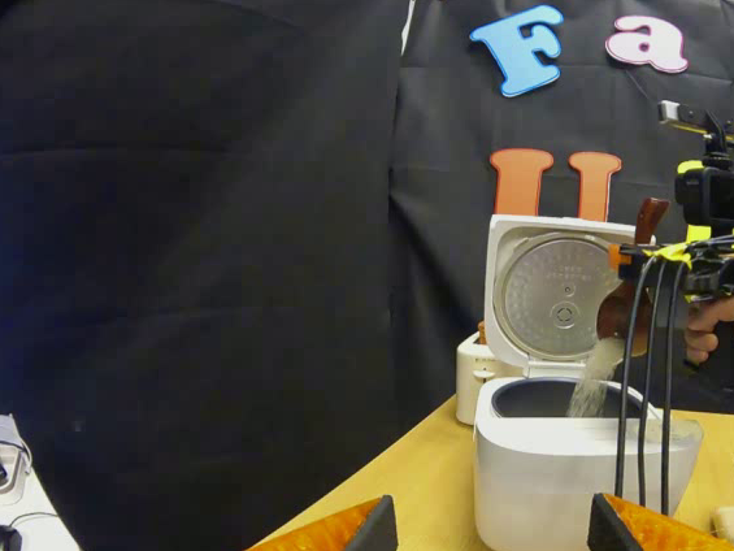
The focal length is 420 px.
The distance from the camera to the surface at (x=256, y=130) is 81 cm.
Between the surface at (x=431, y=424) and the surface at (x=498, y=335), the lens is nearest to the surface at (x=498, y=335).
Looking through the camera, the surface at (x=481, y=342) is about 73 cm away.
From the look of it, the surface at (x=292, y=437) is 86 cm from the camera.
The actual distance between the surface at (x=292, y=437) and the surface at (x=256, y=130) is close to 74 cm.
